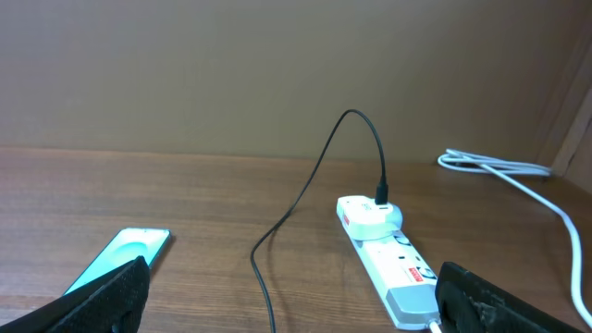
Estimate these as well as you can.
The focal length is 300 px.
sideways move to the phone at (136, 241) (m) = left 0.196
camera-to-phone at (136, 241) distance (m) = 0.371
